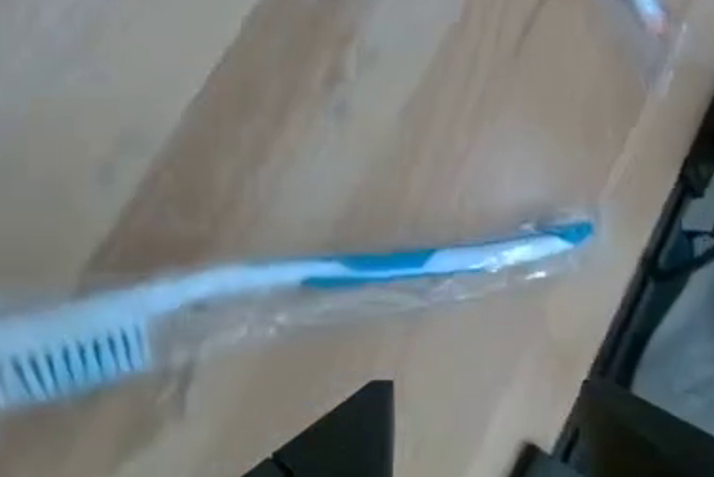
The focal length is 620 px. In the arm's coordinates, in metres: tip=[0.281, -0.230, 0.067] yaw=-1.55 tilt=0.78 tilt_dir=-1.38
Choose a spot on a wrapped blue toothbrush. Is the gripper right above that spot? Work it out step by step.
Wrapped blue toothbrush: pixel (274, 297)
Spot straight below the gripper: (280, 323)
Gap right in the picture ≈ -0.002 m
Gap up in the picture ≈ 0.008 m
Picture right, in the arm's axes = (cos(yaw), sin(yaw)) = (cos(-1.55), sin(-1.55)) = (0.021, -1.000)
Picture up, in the arm's axes = (-sin(yaw), cos(yaw)) = (1.000, 0.021)
Move = gap right * picture right + gap up * picture up = -0.002 * (0.021, -1.000) + 0.008 * (1.000, 0.021) = (0.008, 0.002) m
New position = tip + move = (0.281, -0.230) + (0.008, 0.002) = (0.289, -0.228) m
Length of the move = sqrt(0.008^2 + 0.002^2) = 0.008 m
Lined up (within 0.02 m)? 0.008 < 0.02, so yes
